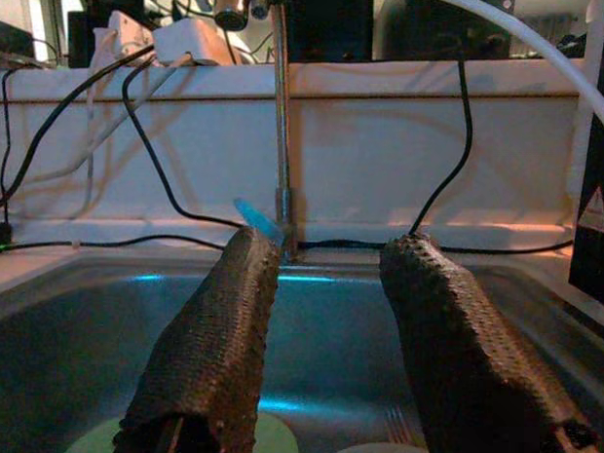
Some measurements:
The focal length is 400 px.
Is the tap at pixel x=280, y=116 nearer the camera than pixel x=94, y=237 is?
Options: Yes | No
Yes

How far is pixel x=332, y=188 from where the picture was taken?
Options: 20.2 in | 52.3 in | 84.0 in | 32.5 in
20.2 in

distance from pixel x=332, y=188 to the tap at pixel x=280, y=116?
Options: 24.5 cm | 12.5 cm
12.5 cm

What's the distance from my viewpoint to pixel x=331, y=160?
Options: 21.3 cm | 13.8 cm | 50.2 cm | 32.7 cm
50.2 cm

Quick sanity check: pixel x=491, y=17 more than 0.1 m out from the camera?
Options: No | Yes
Yes

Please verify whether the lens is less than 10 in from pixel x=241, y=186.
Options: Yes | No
No

